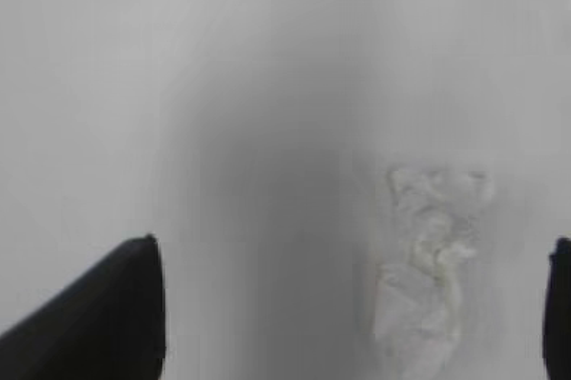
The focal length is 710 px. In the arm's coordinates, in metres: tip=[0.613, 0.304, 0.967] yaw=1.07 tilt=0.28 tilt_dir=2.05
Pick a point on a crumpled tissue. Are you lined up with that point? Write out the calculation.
Crumpled tissue: at (426, 271)
Going straight down, the gripper lands at: (275, 117)
Offset right in the picture ~ 0.062 m
Offset up in the picture ~ -0.064 m
Picture right, in the arm's axes = (cos(yaw), sin(yaw)) = (cos(1.07), sin(1.07)) = (0.480, 0.877)
Picture up, in the arm's axes = (-sin(yaw), cos(yaw)) = (-0.877, 0.480)
Move = offset right * picture right + offset up * picture up = 0.062 * (0.480, 0.877) + (-0.064) * (-0.877, 0.480) = (0.086, 0.024) m
Goal = tip + move = (0.613, 0.304) + (0.086, 0.024) = (0.699, 0.328) m
Length of the move = sqrt(0.086**2 + 0.024**2) = 0.089 m
Lined up (within 0.02 m)? 0.089 >= 0.02, so no
